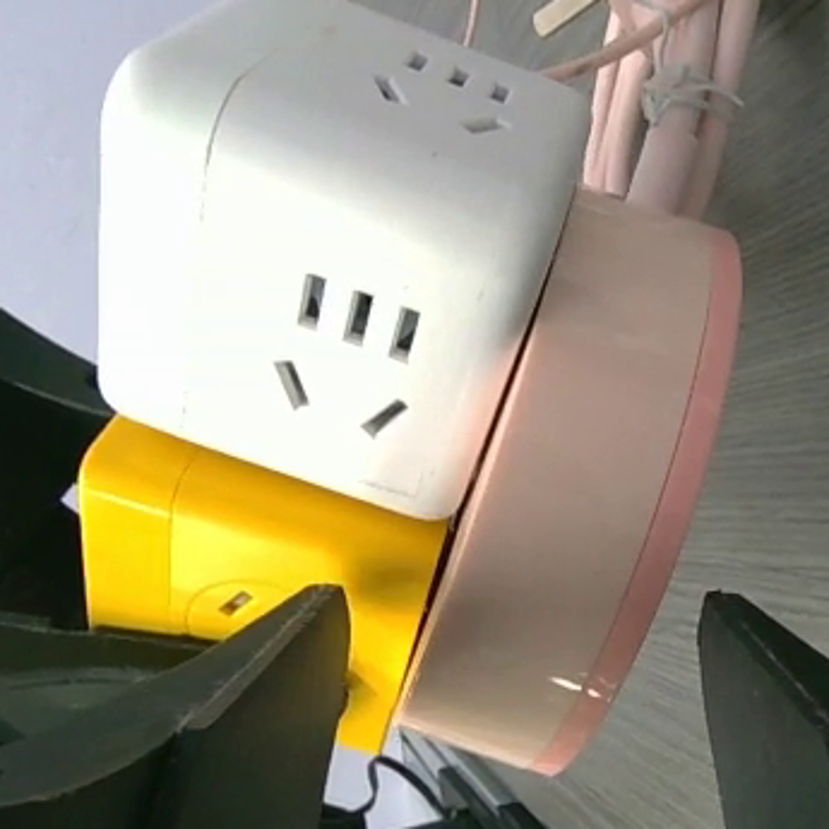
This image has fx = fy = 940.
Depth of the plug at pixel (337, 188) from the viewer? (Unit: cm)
Close to 11.6 centimetres.
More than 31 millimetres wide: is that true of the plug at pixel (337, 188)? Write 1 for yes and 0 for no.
1
